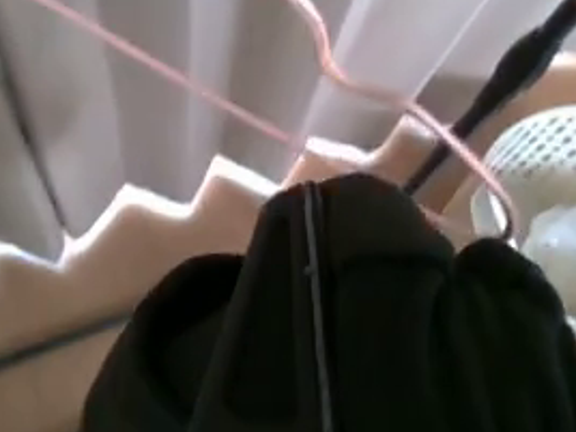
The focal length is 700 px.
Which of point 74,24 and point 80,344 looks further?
point 80,344

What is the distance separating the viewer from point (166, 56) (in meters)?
0.847

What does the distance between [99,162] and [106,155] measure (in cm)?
1.4

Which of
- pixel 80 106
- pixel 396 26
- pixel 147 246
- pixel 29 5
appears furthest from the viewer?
pixel 147 246

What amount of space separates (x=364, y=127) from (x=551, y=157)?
1.168 ft

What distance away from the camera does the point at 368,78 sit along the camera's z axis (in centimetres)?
120.7

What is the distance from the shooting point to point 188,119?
995 millimetres

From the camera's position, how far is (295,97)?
1.078 meters

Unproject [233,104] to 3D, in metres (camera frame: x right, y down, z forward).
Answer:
(-0.089, -0.179, 1.137)

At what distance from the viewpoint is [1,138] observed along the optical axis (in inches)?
31.59

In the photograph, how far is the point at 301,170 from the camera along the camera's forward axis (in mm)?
1408

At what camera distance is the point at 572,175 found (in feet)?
4.452

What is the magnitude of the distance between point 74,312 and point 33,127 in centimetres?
50.7

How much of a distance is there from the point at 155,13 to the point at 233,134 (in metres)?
0.476

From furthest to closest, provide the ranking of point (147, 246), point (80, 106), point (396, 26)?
point (147, 246) → point (396, 26) → point (80, 106)

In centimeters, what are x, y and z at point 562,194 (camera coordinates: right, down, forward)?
(53.7, -4.2, 138.9)

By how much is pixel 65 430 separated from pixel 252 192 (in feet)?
1.797

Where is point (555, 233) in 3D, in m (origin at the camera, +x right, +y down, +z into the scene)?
(0.475, 0.030, 1.258)

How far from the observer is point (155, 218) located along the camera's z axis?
131.9 cm

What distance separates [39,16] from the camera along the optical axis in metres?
0.674

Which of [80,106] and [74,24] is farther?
[80,106]

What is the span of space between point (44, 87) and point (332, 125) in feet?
2.287
